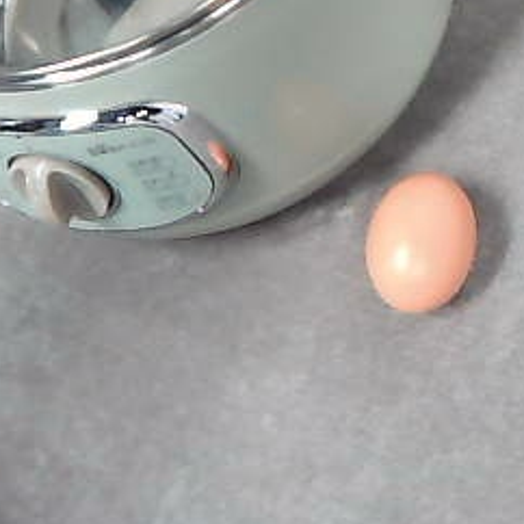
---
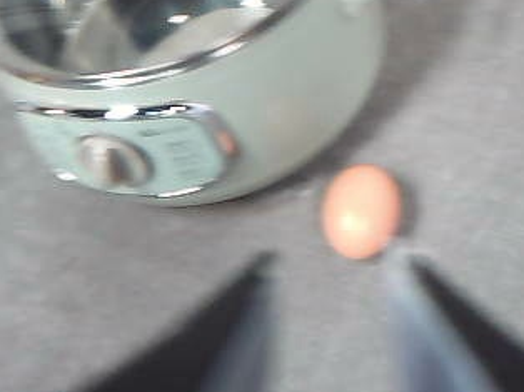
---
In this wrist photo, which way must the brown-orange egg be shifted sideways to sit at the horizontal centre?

Left.

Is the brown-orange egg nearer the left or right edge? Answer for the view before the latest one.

Right.

